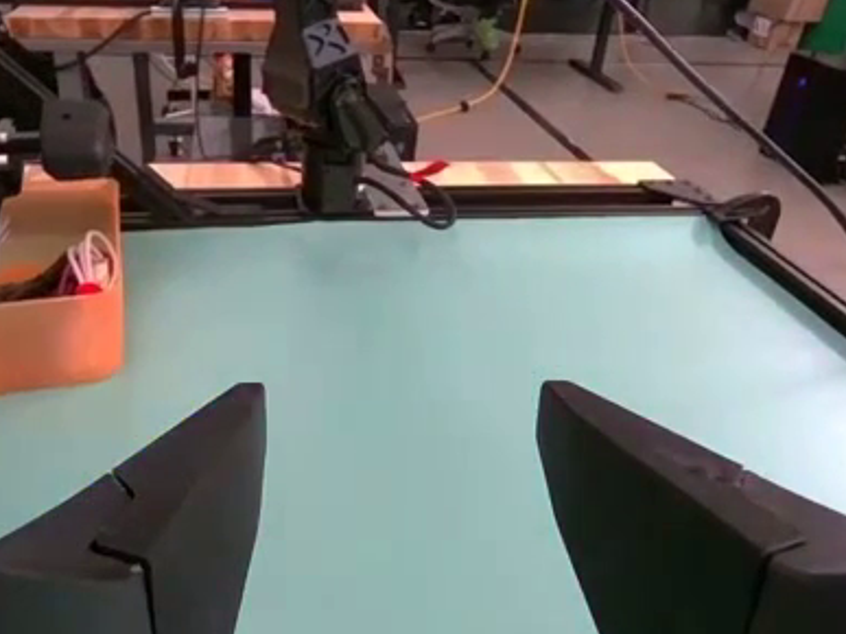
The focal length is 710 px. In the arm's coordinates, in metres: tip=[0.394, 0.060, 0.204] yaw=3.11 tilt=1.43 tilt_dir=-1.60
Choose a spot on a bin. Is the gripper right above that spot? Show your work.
Bin: pixel (16, 337)
Spot straight below the gripper: below the image
Gap right in the image ≈ -0.201 m
Gap up in the image ≈ 0.263 m
Image right, in the arm's axes = (cos(yaw), sin(yaw)) = (cos(3.11), sin(3.11)) = (-1.000, 0.032)
Image up, in the arm's axes = (-sin(yaw), cos(yaw)) = (-0.032, -1.000)
Move = gap right × image right + gap up × image up = -0.201 × (-1.000, 0.032) + 0.263 × (-0.032, -1.000) = (0.193, -0.269) m
New position = tip + move = (0.394, 0.060) + (0.193, -0.269) = (0.587, -0.209) m
Distance to move = √(0.193² + (-0.269)²) = 0.331 m
Lined up (within 0.02 m)? 0.331 ≥ 0.02, so no
